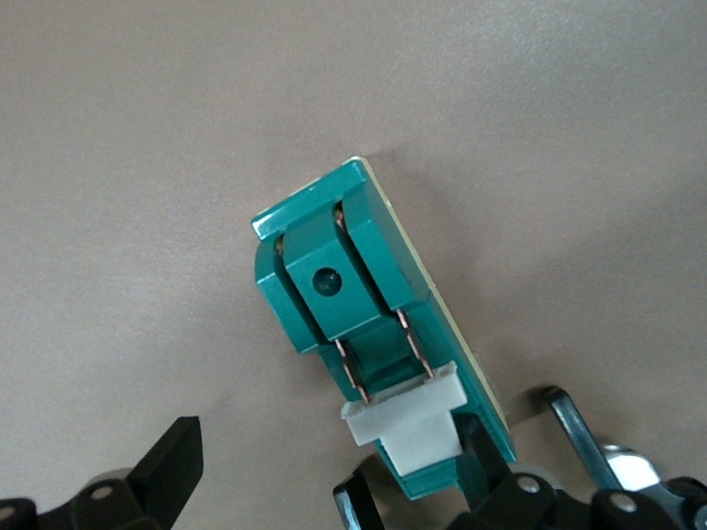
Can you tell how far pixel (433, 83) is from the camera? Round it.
It's roughly 15 cm from the lens.
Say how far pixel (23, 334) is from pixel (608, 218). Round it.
About 26 cm, straight-line.
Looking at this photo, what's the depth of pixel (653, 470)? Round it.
Estimated at 14 cm.
